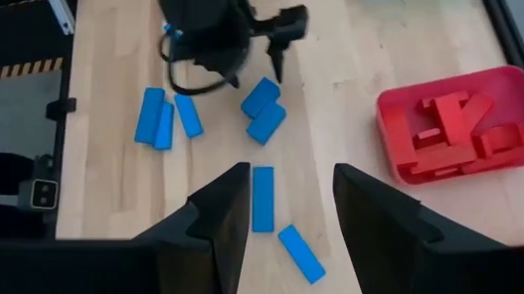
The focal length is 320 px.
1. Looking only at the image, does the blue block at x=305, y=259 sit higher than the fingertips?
No.
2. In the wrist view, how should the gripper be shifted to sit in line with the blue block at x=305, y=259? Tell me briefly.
Slide 0.040 m right and 0.263 m down.
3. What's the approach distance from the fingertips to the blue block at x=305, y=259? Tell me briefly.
About 0.229 m.
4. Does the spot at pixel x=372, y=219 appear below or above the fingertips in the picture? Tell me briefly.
The spot at pixel x=372, y=219 appears below the fingertips in the picture.
